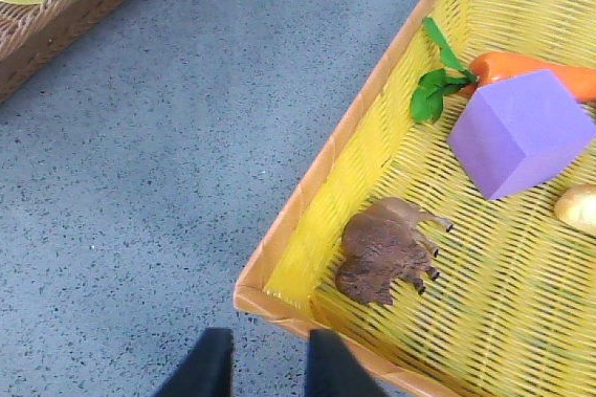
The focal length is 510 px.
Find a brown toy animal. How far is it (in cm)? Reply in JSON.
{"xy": [390, 251], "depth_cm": 31.2}
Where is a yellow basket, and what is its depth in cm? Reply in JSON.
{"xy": [293, 214], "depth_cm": 28.1}
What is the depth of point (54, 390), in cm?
29.9
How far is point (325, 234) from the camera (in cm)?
31.5
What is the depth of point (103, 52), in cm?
42.8
